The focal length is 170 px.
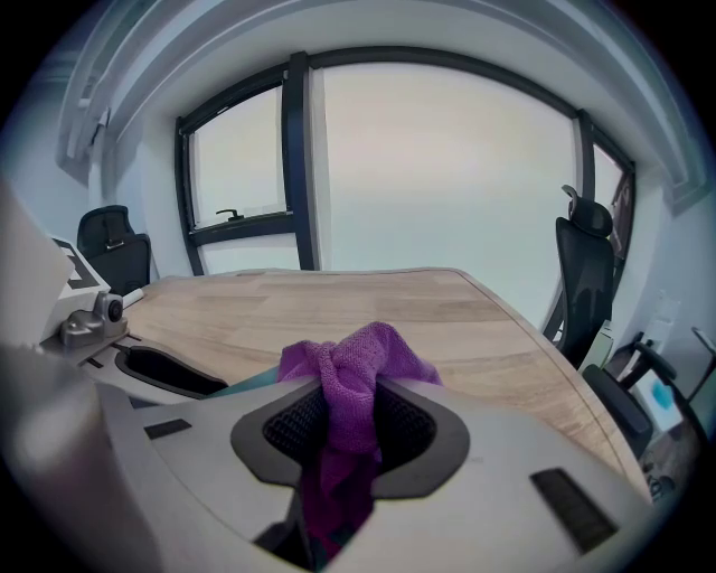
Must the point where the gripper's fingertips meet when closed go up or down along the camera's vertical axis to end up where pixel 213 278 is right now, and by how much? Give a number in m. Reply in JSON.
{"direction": "up", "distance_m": 0.106}

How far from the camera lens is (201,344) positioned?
0.21 m

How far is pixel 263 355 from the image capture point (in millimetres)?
197

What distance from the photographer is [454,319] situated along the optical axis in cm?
25.1

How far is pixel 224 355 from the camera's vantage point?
192mm

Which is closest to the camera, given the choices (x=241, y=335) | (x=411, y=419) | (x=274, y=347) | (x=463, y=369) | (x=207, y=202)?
(x=411, y=419)

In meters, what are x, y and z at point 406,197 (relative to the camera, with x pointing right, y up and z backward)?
(0.237, 0.438, -0.702)

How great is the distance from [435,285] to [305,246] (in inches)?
23.81

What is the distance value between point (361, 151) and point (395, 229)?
0.40 metres

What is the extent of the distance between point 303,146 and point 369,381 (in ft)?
2.80

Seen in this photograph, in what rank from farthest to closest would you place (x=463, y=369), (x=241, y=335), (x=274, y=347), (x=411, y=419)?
(x=241, y=335), (x=274, y=347), (x=463, y=369), (x=411, y=419)

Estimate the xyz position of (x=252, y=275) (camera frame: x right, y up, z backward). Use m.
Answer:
(-0.336, 0.054, -0.500)

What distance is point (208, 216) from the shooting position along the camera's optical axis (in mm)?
828

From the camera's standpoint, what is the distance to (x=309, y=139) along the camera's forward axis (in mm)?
597

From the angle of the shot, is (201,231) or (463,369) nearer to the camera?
(463,369)

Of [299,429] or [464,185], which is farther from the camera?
[464,185]

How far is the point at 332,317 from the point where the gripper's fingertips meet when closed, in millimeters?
171

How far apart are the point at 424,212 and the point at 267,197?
791mm

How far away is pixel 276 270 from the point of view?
0.54m

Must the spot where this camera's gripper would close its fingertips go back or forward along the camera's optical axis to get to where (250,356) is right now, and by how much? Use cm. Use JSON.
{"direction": "forward", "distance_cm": 8.7}

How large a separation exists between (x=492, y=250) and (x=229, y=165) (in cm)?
151.8

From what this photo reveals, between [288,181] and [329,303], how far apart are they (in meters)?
0.67

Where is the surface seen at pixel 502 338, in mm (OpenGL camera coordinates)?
(216, -68, -197)

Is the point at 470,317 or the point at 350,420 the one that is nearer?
the point at 350,420

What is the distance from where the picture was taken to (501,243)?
28.01 inches

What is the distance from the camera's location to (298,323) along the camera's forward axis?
0.26 metres

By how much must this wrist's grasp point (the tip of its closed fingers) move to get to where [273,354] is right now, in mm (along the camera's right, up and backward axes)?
(-99, -27, -93)
